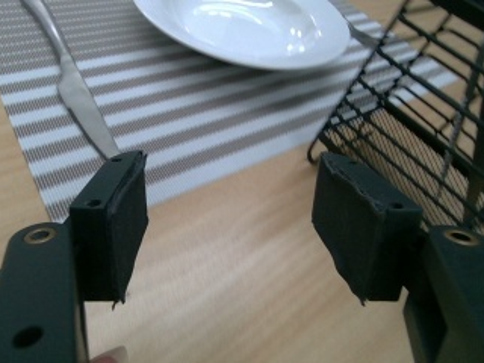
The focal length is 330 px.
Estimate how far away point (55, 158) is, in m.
0.20
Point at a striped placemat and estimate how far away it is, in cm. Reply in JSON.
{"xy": [210, 114], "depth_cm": 25.6}
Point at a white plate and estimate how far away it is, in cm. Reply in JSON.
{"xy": [266, 34], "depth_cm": 33.7}
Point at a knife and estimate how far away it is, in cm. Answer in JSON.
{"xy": [74, 94], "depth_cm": 24.1}
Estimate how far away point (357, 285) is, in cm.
8.3
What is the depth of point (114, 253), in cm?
7.7
